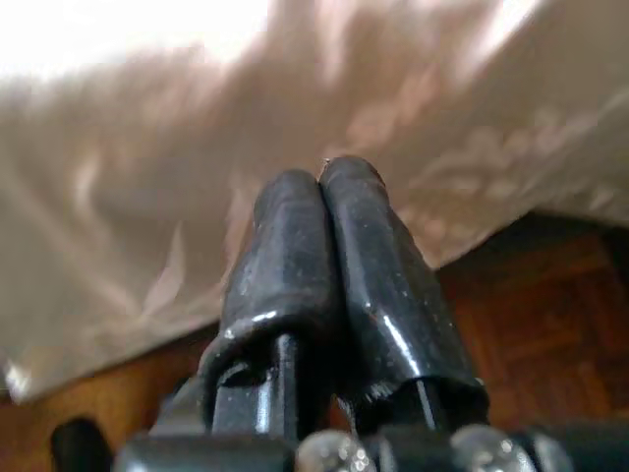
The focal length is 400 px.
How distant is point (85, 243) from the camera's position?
0.165 metres

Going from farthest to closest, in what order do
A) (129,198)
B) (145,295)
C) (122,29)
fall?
(145,295) > (129,198) > (122,29)

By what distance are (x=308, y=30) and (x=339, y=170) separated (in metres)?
0.062

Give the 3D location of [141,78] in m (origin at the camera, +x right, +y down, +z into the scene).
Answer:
(-0.057, -0.051, 0.131)

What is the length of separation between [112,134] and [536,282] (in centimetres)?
94.2

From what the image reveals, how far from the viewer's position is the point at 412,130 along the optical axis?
0.161 meters

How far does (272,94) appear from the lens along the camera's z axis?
140 mm

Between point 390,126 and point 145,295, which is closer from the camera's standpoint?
point 390,126

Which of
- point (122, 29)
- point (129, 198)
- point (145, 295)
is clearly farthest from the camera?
point (145, 295)

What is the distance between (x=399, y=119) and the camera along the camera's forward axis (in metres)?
0.155

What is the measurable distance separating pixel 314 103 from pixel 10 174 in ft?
0.372

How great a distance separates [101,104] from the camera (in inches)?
5.27

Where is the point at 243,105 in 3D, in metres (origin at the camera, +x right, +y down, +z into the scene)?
(-0.025, -0.045, 0.141)

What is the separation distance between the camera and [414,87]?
0.146 m

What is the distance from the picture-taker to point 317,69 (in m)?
0.138

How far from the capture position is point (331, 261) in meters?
0.061

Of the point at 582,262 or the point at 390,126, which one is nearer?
the point at 390,126

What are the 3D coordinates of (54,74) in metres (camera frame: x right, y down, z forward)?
(-0.084, -0.052, 0.129)

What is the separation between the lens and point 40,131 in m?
0.136

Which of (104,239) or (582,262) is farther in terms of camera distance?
(582,262)

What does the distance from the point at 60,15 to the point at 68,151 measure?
0.045 meters

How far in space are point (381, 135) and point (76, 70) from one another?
0.364 ft

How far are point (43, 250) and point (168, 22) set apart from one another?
0.107 m
